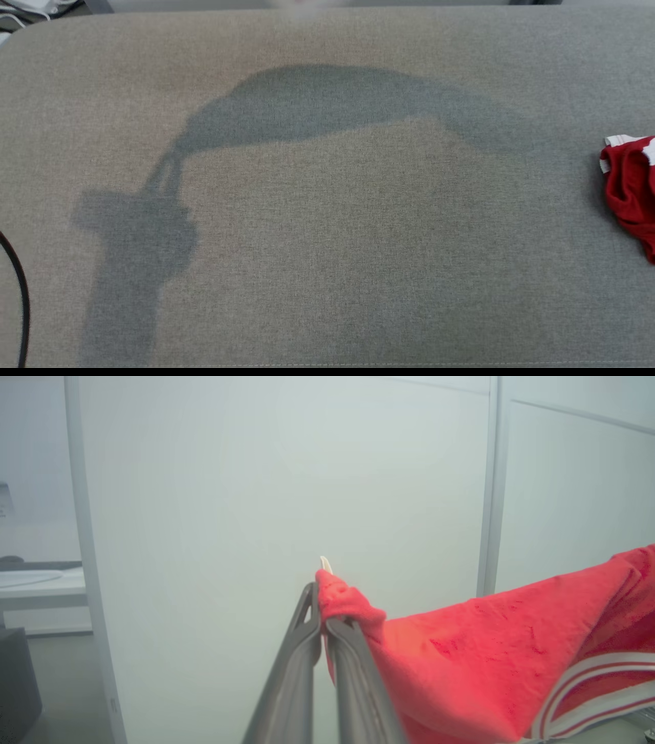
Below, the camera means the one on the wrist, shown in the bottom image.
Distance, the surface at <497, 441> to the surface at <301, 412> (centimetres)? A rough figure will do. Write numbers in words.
Forty-six centimetres
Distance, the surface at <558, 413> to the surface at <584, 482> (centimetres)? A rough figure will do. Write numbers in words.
Twenty-two centimetres
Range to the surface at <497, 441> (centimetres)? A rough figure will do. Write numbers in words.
Fifty-eight centimetres
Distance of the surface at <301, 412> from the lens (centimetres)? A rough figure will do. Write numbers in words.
Forty-nine centimetres
